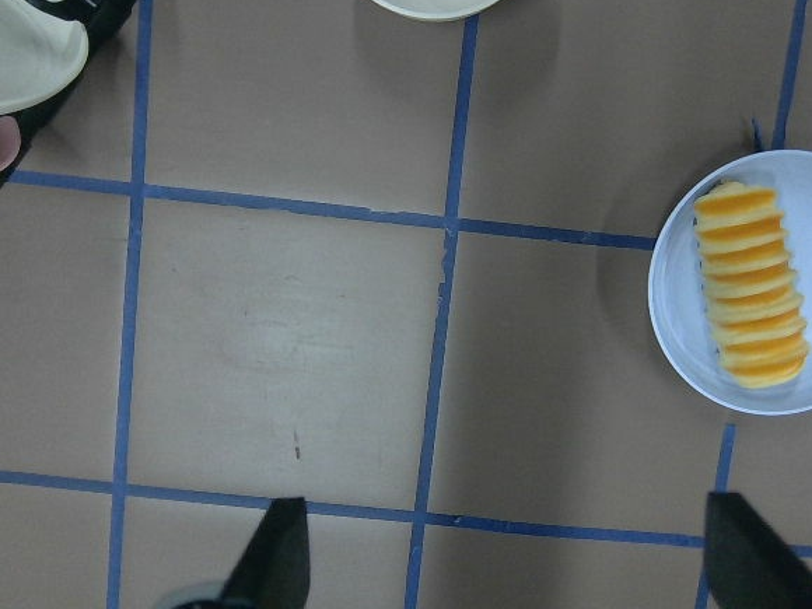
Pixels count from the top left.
If I wanted my jaws lined up with the bread at pixel x=753, y=304, how far would I slide sideways, in centimeters? Reply in plain English.

Around 20 centimetres to the right.

Approach-axis distance from fingertips to the bread at pixel x=753, y=304, please. (Unit: centimeters) Reply in plain English.

Around 31 centimetres to go.

